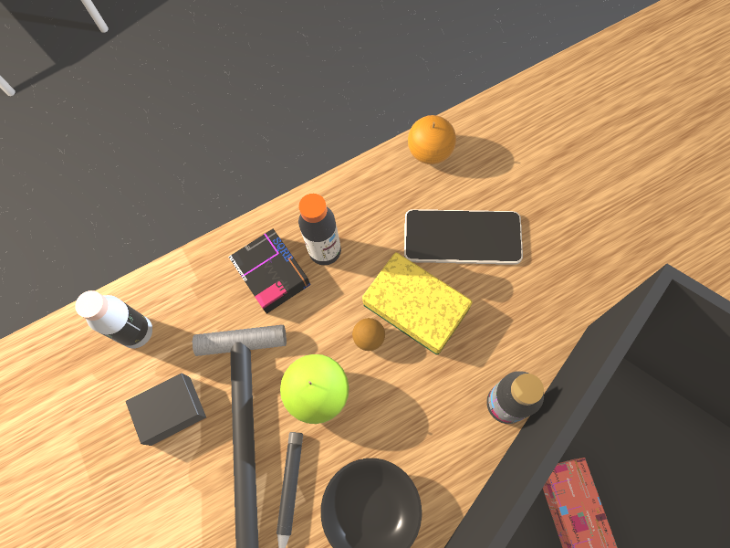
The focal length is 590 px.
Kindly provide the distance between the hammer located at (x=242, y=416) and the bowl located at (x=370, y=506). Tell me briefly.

Straight line: 0.179 m.

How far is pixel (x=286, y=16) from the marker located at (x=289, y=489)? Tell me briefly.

Close to 1.795 m.

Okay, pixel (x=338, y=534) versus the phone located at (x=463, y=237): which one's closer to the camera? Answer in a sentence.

Pixel (x=338, y=534) is closer to the camera.

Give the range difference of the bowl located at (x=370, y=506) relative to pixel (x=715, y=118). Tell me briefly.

-0.153 m, approximately.

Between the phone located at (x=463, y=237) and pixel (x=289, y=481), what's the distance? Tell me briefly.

Straight line: 0.366 m.

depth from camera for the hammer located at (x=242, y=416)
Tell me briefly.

Close to 0.680 m.

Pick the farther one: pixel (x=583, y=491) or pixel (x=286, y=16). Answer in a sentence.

Pixel (x=286, y=16) is farther.

